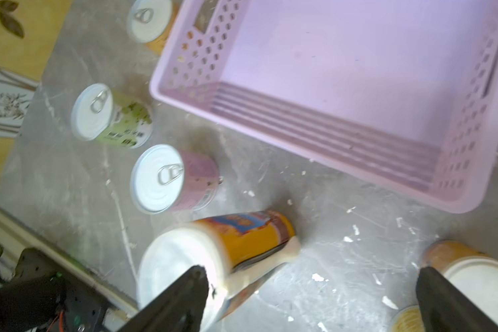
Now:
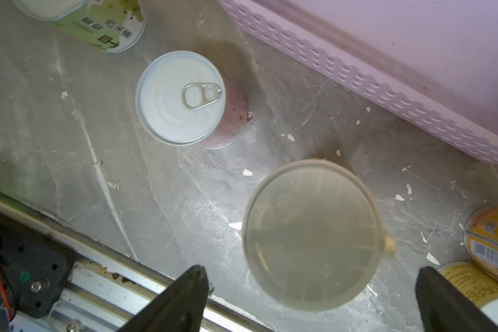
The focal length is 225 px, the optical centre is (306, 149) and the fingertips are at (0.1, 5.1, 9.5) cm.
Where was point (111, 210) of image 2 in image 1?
[131, 266]
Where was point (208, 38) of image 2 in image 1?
[191, 125]
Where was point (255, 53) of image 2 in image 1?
[222, 130]
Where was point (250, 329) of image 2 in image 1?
out of view
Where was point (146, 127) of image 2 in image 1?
[136, 202]
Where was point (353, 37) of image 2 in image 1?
[295, 104]
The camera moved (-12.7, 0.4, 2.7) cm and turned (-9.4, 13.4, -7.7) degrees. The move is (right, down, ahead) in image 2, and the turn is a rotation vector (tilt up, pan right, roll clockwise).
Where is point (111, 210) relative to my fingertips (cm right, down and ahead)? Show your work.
In image 1: (131, 266)
Lens distortion: small
Corrected for the turn = (131, 266) rotated by (9.4, -13.4, 7.7) degrees = (28, 214)
Parallax in x = 28 - 111 = -83 px
Pixels from centre = 28 - 306 = -278 px
Depth = (focal length * move right - pixels from centre * move ahead) / parallax = (225 * (-12.7) - (-278) * 2.7) / (-83) = (-2857.5 - (-750.6)) / (-83) = -2106.9 / (-83) = 25.4 cm
Right of the camera ≈ -22.1 cm
Down from the camera ≈ 6.5 cm
Offset = (right, down, depth) - fingertips = (-22.1, 6.5, 25.4) - (0.1, 5.1, 9.5) = (-22.2, 1.4, 15.9) cm
Is that point where the fingertips would close? no
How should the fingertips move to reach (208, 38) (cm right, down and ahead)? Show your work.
In image 1: (191, 125)
Lens distortion: small
Corrected for the turn = (191, 125) rotated by (9.4, -13.4, 7.7) degrees = (115, 56)
Parallax in x = 115 - 208 = -93 px
Pixels from centre = 115 - 306 = -191 px
Depth = (focal length * move right - pixels from centre * move ahead) / parallax = (225 * (-12.7) - (-191) * 2.7) / (-93) = (-2857.5 - (-515.7)) / (-93) = -2341.8 / (-93) = 25.2 cm
Right of the camera ≈ -11.0 cm
Down from the camera ≈ -11.7 cm
Offset = (right, down, depth) - fingertips = (-11.0, -11.7, 25.2) - (0.1, 5.1, 9.5) = (-11.1, -16.8, 15.7) cm
Is that point where the fingertips would close? no
